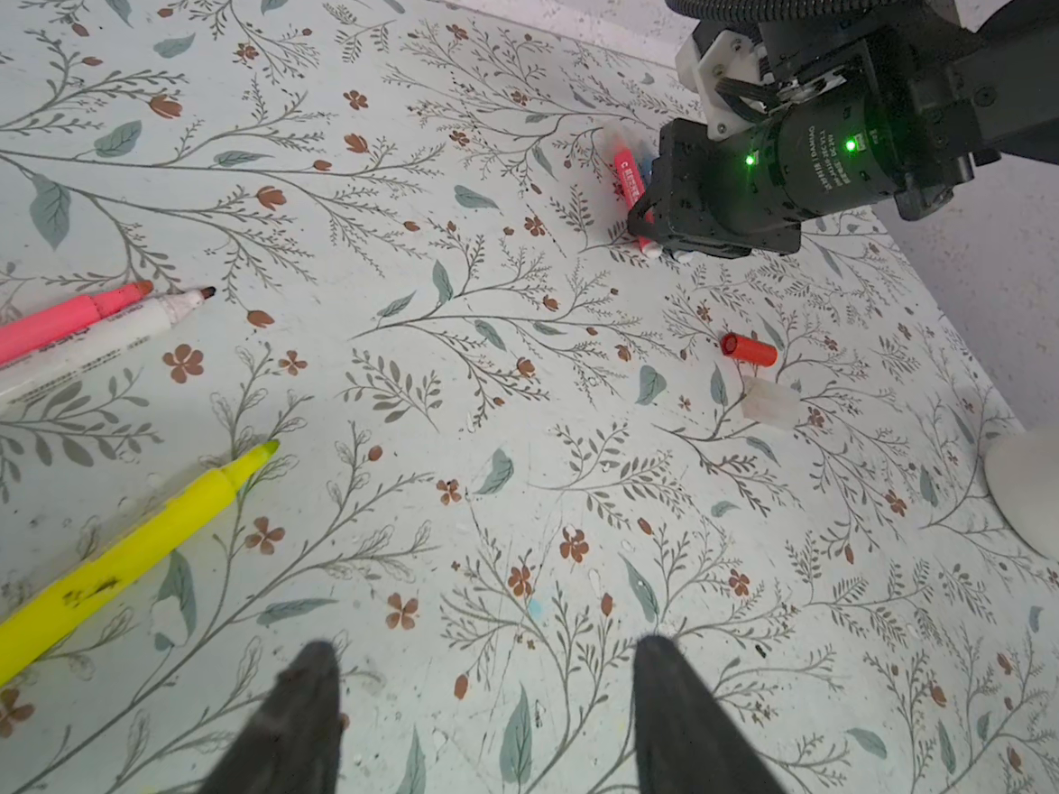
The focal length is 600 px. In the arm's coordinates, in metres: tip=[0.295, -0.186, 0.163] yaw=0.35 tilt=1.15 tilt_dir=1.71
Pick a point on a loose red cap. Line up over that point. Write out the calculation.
Loose red cap: pixel (749, 349)
Going straight down, the gripper lands at: (293, 752)
Offset right in the image ≈ 0.269 m
Offset up in the image ≈ 0.223 m
Image right, in the arm's axes = (cos(yaw), sin(yaw)) = (cos(0.35), sin(0.35)) = (0.939, 0.343)
Image up, in the arm's axes = (-sin(yaw), cos(yaw)) = (-0.343, 0.939)
Move = offset right × image right + offset up × image up = 0.269 × (0.939, 0.343) + 0.223 × (-0.343, 0.939) = (0.176, 0.302) m
Target = tip + move = (0.295, -0.186) + (0.176, 0.302) = (0.471, 0.116) m
Length of the move = √(0.176² + 0.302²) = 0.350 m
Lined up before moving (within 0.02 m)? 0.350 ≥ 0.02, so no
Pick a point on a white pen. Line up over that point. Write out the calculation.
White pen: pixel (24, 390)
Going straight down, the gripper lands at: (293, 752)
Offset right in the image ≈ -0.118 m
Offset up in the image ≈ 0.104 m
Image right, in the arm's axes = (cos(yaw), sin(yaw)) = (cos(0.35), sin(0.35)) = (0.939, 0.343)
Image up, in the arm's axes = (-sin(yaw), cos(yaw)) = (-0.343, 0.939)
Move = offset right × image right + offset up × image up = -0.118 × (0.939, 0.343) + 0.104 × (-0.343, 0.939) = (-0.146, 0.057) m
Target = tip + move = (0.295, -0.186) + (-0.146, 0.057) = (0.149, -0.129) m
Length of the move = √((-0.146)² + 0.057²) = 0.157 m
Lined up before moving (within 0.02 m)? 0.157 ≥ 0.02, so no
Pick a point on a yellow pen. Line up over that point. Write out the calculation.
Yellow pen: pixel (92, 586)
Going straight down, the gripper lands at: (293, 752)
Offset right in the image ≈ -0.074 m
Offset up in the image ≈ 0.041 m
Image right, in the arm's axes = (cos(yaw), sin(yaw)) = (cos(0.35), sin(0.35)) = (0.939, 0.343)
Image up, in the arm's axes = (-sin(yaw), cos(yaw)) = (-0.343, 0.939)
Move = offset right × image right + offset up × image up = -0.074 × (0.939, 0.343) + 0.041 × (-0.343, 0.939) = (-0.084, 0.013) m
Target = tip + move = (0.295, -0.186) + (-0.084, 0.013) = (0.211, -0.173) m
Length of the move = √((-0.084)² + 0.013²) = 0.085 m
Lined up before moving (within 0.02 m)? 0.085 ≥ 0.02, so no
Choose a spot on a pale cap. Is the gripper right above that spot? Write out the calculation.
Pale cap: pixel (768, 403)
Going straight down, the gripper lands at: (293, 752)
Offset right in the image ≈ 0.278 m
Offset up in the image ≈ 0.186 m
Image right, in the arm's axes = (cos(yaw), sin(yaw)) = (cos(0.35), sin(0.35)) = (0.939, 0.343)
Image up, in the arm's axes = (-sin(yaw), cos(yaw)) = (-0.343, 0.939)
Move = offset right × image right + offset up × image up = 0.278 × (0.939, 0.343) + 0.186 × (-0.343, 0.939) = (0.197, 0.270) m
Target = tip + move = (0.295, -0.186) + (0.197, 0.270) = (0.492, 0.084) m
Length of the move = √(0.197² + 0.270²) = 0.334 m
Lined up (within 0.02 m)? 0.334 ≥ 0.02, so no
